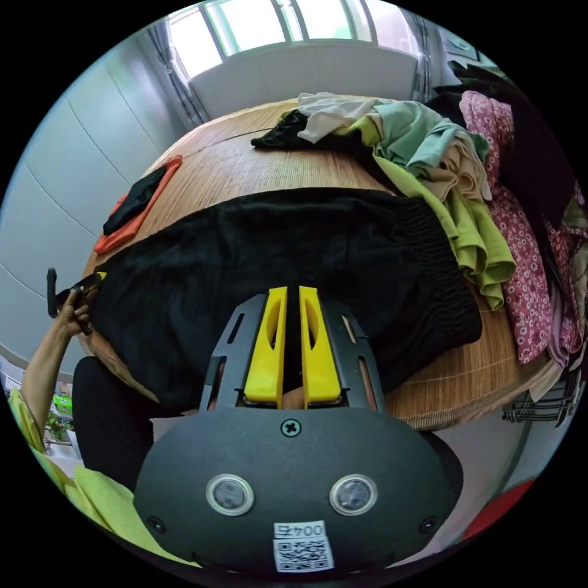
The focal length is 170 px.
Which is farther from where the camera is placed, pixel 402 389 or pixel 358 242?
pixel 358 242

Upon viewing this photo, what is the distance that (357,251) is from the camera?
0.171 meters

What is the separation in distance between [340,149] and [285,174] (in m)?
0.159

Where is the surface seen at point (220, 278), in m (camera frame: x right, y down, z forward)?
(-0.095, -0.025, 0.207)

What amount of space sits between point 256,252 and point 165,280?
0.544ft

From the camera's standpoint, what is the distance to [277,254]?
0.658ft

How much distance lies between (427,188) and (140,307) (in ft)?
1.629

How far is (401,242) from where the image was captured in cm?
15.9

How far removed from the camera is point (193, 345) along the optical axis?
0.177m

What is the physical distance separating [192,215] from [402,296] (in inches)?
13.44

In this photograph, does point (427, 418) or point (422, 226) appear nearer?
point (427, 418)

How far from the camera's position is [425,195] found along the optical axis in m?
0.154

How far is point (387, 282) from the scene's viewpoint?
14.6 centimetres

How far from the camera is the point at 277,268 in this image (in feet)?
0.640

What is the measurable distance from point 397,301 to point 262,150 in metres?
0.499

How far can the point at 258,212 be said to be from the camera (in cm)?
21.5

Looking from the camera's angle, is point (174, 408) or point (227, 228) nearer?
point (174, 408)

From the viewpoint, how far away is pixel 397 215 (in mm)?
167

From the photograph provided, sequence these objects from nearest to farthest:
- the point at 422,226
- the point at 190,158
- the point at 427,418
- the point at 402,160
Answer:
the point at 427,418
the point at 422,226
the point at 402,160
the point at 190,158

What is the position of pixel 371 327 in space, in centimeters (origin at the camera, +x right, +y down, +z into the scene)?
(6.6, 2.6, 13.6)

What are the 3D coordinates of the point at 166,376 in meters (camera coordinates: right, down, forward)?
(-0.165, 0.102, 0.171)

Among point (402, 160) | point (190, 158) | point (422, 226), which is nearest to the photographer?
point (422, 226)

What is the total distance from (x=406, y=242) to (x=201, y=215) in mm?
305
